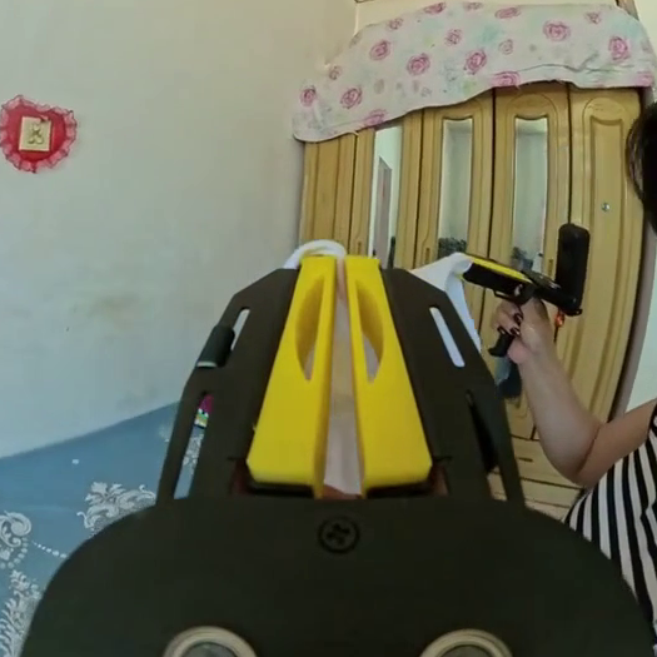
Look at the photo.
Q: How far does the surface at <287, 178> lie from the point of view of this shot? Reply in plain English.
A: The depth of the surface at <287, 178> is 191 centimeters.
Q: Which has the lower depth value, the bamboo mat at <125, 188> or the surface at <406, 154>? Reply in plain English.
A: The camera can't see the bamboo mat from here.
Q: Measure the surface at <144, 112> to the surface at <479, 149>, straight line. Reply in plain English.
A: Taking depth into account, the surface at <144, 112> and the surface at <479, 149> are 154 centimeters apart.
